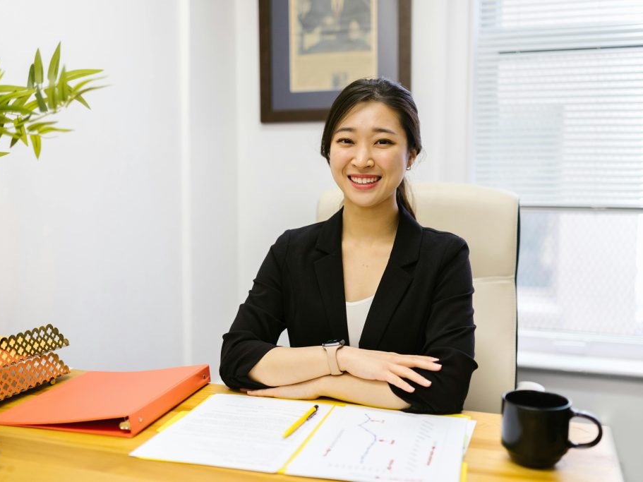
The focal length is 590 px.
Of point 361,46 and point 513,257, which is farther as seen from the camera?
point 361,46

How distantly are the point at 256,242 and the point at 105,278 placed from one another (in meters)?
0.84

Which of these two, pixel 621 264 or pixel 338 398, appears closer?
pixel 338 398

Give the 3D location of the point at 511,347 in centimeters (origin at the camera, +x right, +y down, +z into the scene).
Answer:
(49, 28, 153)

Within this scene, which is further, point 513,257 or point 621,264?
point 621,264

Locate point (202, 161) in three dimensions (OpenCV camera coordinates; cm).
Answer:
(-43, -29, 215)

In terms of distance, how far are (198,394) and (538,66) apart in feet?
5.79

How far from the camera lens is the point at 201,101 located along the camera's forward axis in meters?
2.13

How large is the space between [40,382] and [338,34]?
1.66 meters

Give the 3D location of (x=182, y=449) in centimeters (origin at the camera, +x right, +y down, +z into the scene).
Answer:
(-19, 28, 81)

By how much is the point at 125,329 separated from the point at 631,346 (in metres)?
1.75

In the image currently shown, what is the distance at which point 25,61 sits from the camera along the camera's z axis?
54.8 inches

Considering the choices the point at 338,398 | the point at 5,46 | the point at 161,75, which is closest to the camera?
the point at 338,398

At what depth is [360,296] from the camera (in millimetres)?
1328

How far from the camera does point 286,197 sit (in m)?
2.38

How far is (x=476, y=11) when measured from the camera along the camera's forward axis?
2216 millimetres

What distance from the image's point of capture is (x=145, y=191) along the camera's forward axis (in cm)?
184

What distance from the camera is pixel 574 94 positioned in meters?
2.14

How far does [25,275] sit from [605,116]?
1934 millimetres

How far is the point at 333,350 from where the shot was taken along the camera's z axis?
1106mm

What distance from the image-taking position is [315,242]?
1384 mm

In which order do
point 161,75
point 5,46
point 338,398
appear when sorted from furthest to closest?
point 161,75, point 5,46, point 338,398

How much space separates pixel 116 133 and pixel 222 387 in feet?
3.03
